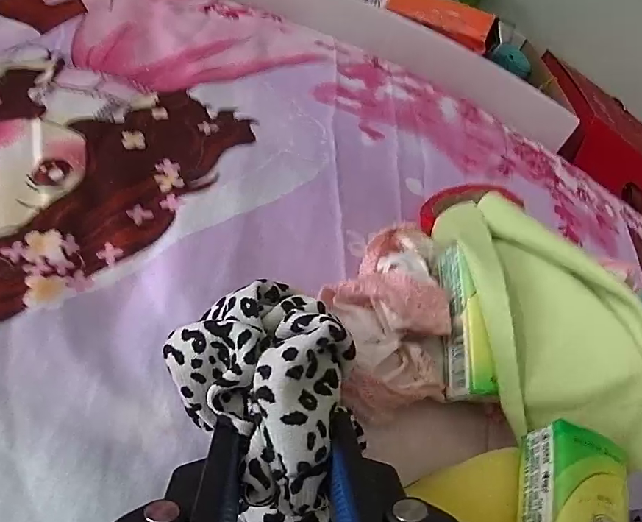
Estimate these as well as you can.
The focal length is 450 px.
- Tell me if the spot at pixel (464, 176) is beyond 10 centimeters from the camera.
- yes
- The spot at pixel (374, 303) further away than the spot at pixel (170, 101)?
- no
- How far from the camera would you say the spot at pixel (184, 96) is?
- Maybe 24.6 centimeters.
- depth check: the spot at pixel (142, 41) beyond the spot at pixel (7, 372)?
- yes
